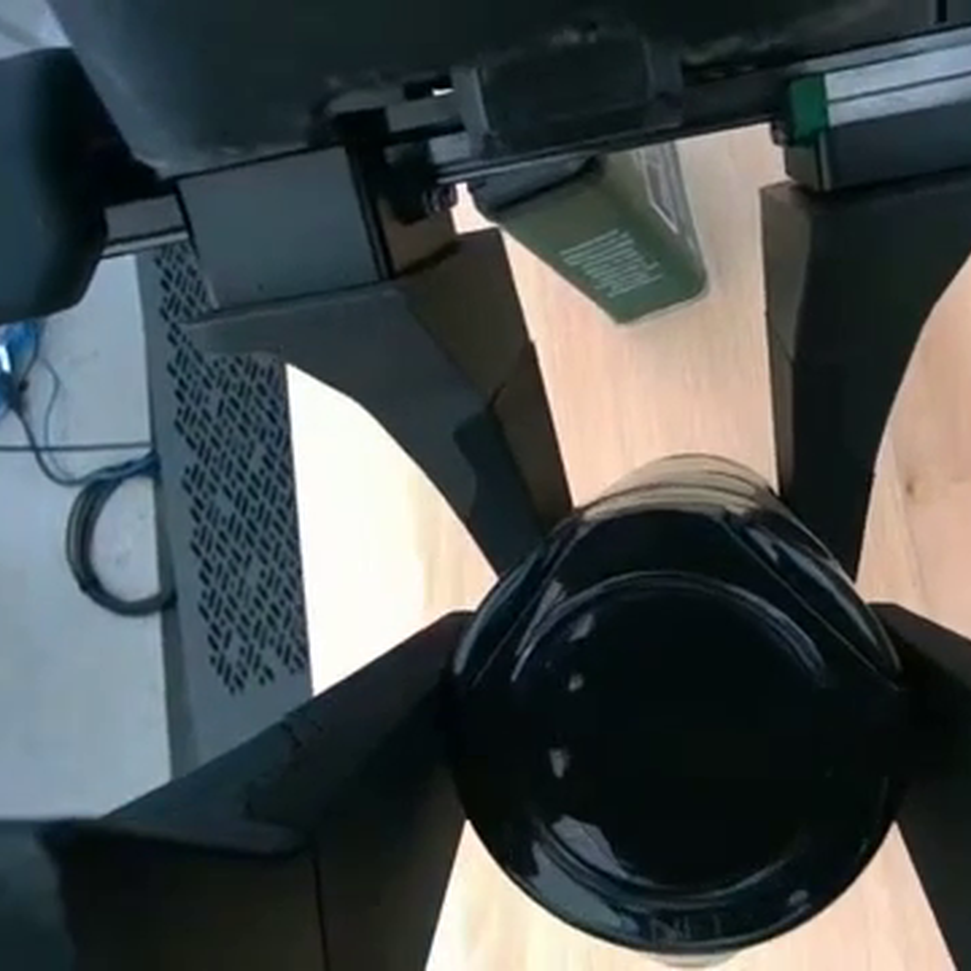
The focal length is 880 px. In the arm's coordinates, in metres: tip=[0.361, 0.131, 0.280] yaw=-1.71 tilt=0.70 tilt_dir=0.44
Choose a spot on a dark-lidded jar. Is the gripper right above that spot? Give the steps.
Dark-lidded jar: at (678, 699)
Where the gripper would land: (683, 646)
Gap right in the picture ≈ 0.009 m
Gap up in the picture ≈ -0.006 m
Picture right, in the arm's axes = (cos(yaw), sin(yaw)) = (cos(-1.71), sin(-1.71)) = (-0.139, -0.990)
Picture up, in the arm's axes = (-sin(yaw), cos(yaw)) = (0.990, -0.139)
Move = gap right × picture right + gap up × picture up = 0.009 × (-0.139, -0.990) + (-0.006) × (0.990, -0.139) = (-0.007, -0.008) m
New position = tip + move = (0.361, 0.131) + (-0.007, -0.008) = (0.354, 0.123) m
Distance to move = √((-0.007)² + (-0.008)²) = 0.011 m
Lined up (within 0.02 m)? 0.011 < 0.02, so yes
